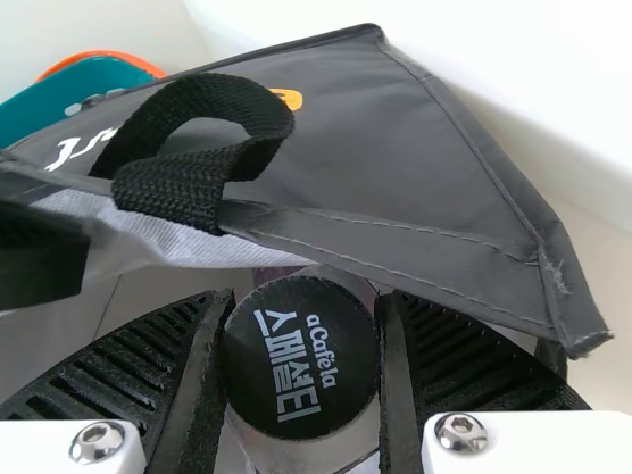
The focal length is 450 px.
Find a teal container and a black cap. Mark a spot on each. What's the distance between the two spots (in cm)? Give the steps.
Teal container: pixel (44, 101), depth ≈ 59.7 cm
Black cap: pixel (299, 337), depth ≈ 10.0 cm
Offset in the image plane ≈ 45.7 cm
Depth offset = 59.7 − 10.0 = 49.7 cm
Total distance = √(offset in the image plane² + depth offset²) = √(45.7² + 49.7²) = 67.5 cm
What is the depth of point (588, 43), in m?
0.27
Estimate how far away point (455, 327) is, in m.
0.10
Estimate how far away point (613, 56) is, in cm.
26.3
